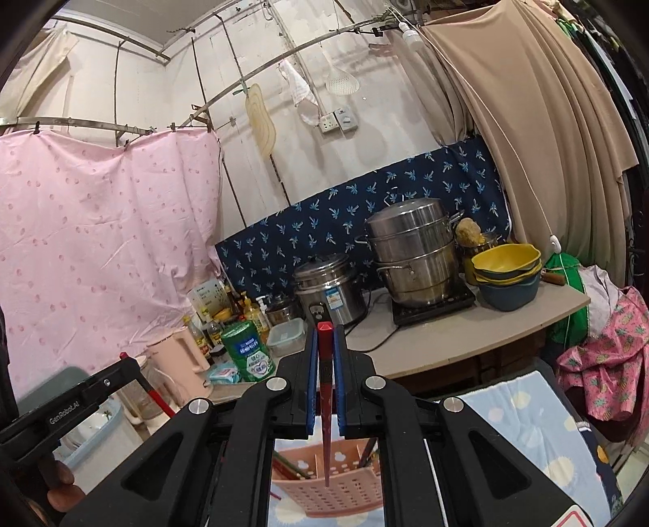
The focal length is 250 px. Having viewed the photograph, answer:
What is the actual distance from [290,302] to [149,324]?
0.643 m

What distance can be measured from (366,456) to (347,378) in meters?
0.233

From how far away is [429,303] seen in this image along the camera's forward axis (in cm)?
75.5

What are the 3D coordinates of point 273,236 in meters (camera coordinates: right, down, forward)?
(-0.256, -0.173, 1.199)

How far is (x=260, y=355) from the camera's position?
764mm

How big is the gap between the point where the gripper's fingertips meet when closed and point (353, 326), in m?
0.823

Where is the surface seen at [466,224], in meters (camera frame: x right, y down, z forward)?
(0.498, -0.171, 0.784)

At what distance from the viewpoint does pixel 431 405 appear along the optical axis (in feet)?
0.203

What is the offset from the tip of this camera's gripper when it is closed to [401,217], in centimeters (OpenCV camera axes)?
(21.6, -19.7, 56.6)

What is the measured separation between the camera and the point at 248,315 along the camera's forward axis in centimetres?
110.3

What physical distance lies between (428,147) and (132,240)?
1385 millimetres

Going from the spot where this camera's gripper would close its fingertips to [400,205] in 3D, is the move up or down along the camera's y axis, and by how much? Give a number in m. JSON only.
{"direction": "up", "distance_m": 0.246}

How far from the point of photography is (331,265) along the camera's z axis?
0.908 meters

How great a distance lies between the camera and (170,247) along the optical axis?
3.250 ft

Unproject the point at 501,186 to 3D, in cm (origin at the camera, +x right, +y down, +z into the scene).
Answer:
(73.5, -36.1, 82.1)

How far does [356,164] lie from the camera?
1.131m

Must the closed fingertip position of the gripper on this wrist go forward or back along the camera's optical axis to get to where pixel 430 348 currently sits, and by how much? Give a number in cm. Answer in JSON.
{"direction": "forward", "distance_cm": 49.3}

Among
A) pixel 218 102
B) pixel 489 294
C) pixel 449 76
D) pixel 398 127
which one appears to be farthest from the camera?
pixel 218 102

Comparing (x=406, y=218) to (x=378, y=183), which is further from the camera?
(x=378, y=183)

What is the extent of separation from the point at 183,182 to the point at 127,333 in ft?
2.482

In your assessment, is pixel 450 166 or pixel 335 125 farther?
pixel 335 125

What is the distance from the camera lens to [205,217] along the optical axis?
118.3 centimetres

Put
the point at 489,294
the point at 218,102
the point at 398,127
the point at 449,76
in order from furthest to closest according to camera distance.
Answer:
the point at 218,102
the point at 398,127
the point at 449,76
the point at 489,294

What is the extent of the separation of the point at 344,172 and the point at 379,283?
565 mm

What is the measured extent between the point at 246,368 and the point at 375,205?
82.3 cm

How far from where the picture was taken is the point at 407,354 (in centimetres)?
63.8

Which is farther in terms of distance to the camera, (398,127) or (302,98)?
(398,127)
